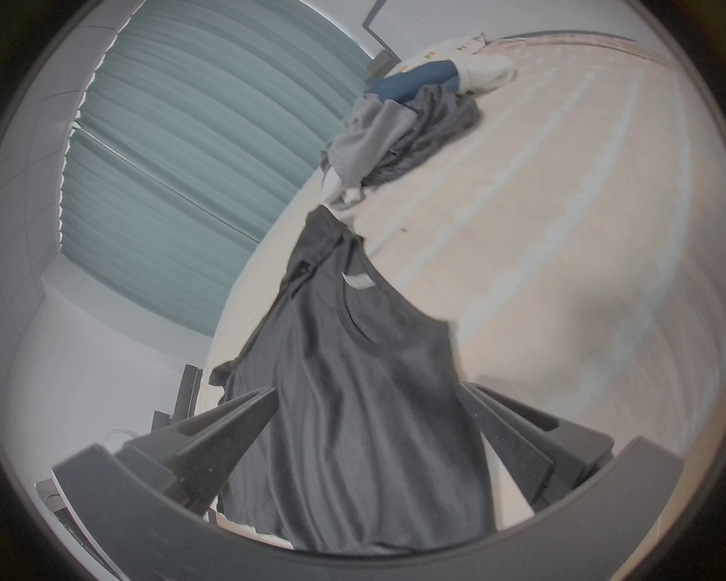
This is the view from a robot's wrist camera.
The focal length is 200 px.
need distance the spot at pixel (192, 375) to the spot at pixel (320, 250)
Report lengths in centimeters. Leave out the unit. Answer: 259.6
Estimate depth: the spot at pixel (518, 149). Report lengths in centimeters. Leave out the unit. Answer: 13.3
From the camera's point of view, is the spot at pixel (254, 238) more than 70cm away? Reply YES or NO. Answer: YES
